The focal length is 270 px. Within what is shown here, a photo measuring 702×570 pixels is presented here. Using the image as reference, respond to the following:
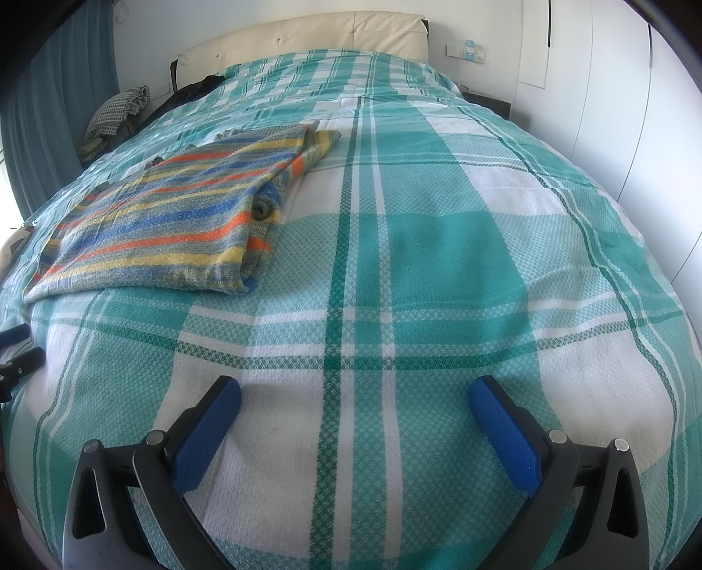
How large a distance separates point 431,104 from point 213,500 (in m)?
0.56

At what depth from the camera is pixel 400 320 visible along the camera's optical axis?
11.2 cm

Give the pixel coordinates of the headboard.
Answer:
[307,40]

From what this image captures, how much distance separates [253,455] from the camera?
3.14 inches

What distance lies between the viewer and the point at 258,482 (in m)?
0.07

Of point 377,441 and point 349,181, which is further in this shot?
point 349,181

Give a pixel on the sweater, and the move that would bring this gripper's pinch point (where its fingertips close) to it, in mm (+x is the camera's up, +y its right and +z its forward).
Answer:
(175, 219), offset (95, -129, 26)

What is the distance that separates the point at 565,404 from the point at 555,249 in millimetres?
99

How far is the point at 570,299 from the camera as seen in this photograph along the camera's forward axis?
4.33 inches

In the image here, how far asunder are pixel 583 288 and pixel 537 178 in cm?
13.5

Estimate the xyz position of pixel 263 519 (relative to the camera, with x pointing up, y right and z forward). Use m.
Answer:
(-0.072, -0.030, 0.064)

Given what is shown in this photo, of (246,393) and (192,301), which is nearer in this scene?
(246,393)

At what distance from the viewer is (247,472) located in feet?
0.25

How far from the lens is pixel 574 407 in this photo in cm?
7.8

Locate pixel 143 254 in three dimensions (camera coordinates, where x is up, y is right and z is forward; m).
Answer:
(0.031, -0.138, 0.135)

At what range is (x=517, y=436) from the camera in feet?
0.21

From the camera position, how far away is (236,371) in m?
0.10

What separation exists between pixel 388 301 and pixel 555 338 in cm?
8.2

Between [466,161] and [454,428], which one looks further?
[466,161]
